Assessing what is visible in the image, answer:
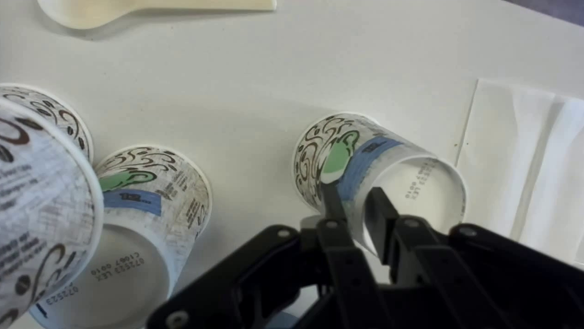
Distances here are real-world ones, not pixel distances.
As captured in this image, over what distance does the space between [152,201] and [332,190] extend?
9.6 centimetres

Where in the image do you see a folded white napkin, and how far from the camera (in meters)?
(517,173), 0.313 meters

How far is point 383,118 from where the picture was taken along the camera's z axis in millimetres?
278

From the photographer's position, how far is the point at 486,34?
0.277m

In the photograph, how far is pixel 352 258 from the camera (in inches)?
3.88

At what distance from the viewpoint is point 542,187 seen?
32.1 cm

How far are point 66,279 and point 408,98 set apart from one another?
0.255m

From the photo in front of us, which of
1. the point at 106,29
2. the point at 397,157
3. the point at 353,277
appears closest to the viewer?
the point at 353,277

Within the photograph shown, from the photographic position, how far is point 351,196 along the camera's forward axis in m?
0.162

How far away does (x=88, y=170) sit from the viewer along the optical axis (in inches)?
5.40

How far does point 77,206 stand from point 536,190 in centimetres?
37.0

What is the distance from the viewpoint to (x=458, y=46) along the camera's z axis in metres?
0.275

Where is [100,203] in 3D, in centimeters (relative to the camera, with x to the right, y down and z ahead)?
(-8.0, 1.7, 14.2)

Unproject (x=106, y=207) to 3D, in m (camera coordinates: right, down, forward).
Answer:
(-0.087, 0.020, 0.160)

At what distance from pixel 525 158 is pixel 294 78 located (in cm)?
22.8

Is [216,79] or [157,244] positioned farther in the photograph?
[216,79]

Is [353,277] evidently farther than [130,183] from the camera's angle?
No

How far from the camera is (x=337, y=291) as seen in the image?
0.084 metres
